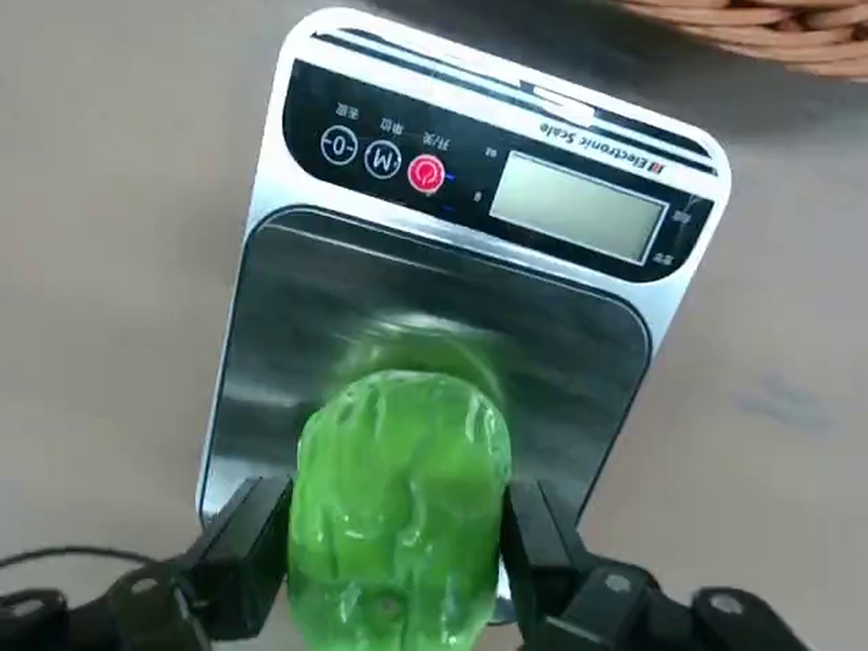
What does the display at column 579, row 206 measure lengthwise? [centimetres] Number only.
5.3
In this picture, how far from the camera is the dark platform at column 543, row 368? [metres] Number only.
0.182
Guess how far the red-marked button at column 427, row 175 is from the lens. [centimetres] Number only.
16.8
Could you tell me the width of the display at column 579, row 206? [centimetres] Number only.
2.1
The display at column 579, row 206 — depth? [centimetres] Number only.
17.0
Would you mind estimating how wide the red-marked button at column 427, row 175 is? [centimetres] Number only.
1.2
